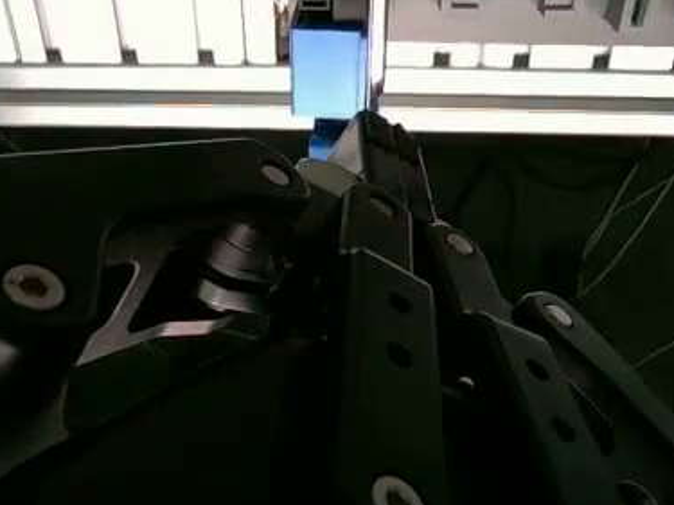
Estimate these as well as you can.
the spot at (590, 347) to the spot at (340, 423) straight line (metres)	0.061
closest to lens, the spot at (257, 261) or the spot at (635, 160)	spot at (257, 261)
the spot at (198, 378) range from camera (metres)	0.080
larger camera distance the spot at (207, 450) or the spot at (211, 150)	spot at (211, 150)
far object the spot at (590, 347) vs the spot at (340, 423)	spot at (590, 347)
the spot at (635, 160) to the spot at (211, 150) dist (metres)	1.359
